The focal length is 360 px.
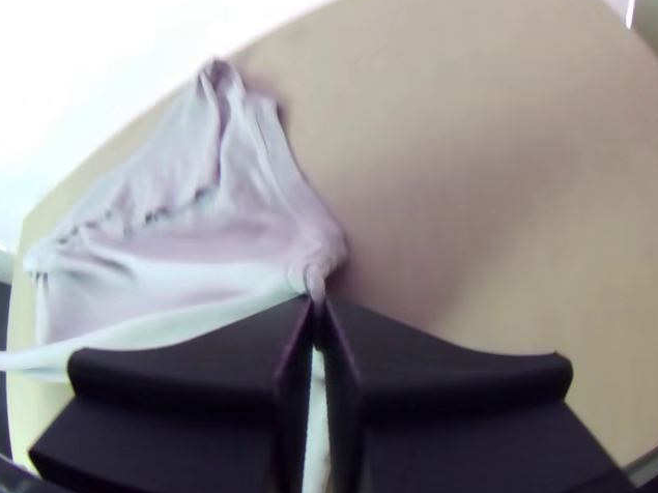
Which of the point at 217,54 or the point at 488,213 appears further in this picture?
the point at 217,54

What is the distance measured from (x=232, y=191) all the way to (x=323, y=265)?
0.373 ft

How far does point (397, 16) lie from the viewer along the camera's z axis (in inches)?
11.63

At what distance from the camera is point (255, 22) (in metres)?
0.386

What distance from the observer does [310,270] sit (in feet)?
0.791

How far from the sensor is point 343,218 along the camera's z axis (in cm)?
25.6

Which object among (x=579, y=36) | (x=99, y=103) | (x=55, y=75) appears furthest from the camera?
(x=99, y=103)

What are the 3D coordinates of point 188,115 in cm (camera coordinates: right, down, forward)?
(-16.4, -15.0, 37.1)

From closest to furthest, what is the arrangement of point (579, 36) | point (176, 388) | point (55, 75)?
point (176, 388)
point (579, 36)
point (55, 75)

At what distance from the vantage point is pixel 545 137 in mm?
201

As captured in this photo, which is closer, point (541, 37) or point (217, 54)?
point (541, 37)

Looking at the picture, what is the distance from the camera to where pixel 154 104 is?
0.471 metres

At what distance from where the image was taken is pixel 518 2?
235mm

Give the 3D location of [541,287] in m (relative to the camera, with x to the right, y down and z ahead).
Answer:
(0.124, 0.027, 0.181)

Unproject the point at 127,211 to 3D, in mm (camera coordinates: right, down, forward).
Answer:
(-242, -37, 381)

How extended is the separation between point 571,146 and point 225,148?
0.289 m

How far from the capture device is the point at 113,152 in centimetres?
49.1

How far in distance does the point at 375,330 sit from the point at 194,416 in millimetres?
41

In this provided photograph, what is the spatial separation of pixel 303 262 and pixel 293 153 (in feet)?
0.339

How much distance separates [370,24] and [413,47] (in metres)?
0.068

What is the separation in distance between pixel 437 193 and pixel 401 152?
0.144 ft

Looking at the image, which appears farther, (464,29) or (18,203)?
(18,203)

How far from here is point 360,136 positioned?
27.2cm
